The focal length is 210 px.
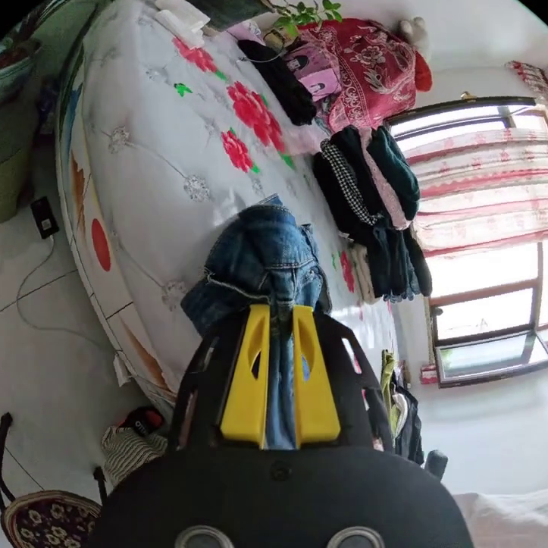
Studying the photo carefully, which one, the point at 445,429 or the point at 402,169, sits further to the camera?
the point at 445,429

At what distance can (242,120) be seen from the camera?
332 mm

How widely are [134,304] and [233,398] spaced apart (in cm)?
22.3

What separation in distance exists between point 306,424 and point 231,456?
2.6 centimetres

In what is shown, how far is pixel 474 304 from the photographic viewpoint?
61.64 inches

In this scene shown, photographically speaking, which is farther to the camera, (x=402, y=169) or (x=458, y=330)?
(x=458, y=330)

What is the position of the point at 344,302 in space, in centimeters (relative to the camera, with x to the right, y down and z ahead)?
(19.1, 7.5, 55.2)

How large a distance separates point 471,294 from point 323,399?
245.5cm

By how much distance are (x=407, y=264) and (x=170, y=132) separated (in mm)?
759

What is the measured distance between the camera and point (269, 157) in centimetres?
37.9

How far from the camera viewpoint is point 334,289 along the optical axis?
0.509m

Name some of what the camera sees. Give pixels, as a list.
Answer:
- bunched waistband (259, 258)

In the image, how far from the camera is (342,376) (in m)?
0.073

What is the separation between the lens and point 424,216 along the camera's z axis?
5.023ft

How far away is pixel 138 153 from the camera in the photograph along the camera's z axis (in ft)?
0.561

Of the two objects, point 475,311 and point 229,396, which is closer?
point 229,396

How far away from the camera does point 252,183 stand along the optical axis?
0.302m

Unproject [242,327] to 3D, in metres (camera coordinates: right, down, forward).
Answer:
(-0.015, 0.025, 0.100)
